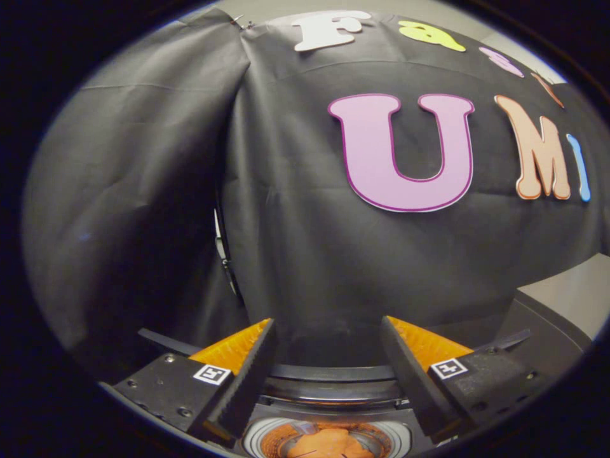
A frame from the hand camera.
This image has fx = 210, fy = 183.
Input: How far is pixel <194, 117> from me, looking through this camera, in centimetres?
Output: 26 centimetres
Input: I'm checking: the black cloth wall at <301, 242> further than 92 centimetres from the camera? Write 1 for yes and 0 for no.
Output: 0
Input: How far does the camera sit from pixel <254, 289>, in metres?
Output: 0.40 metres
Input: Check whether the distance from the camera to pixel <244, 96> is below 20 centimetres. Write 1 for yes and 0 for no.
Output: 0
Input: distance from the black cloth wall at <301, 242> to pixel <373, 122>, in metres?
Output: 0.30 metres
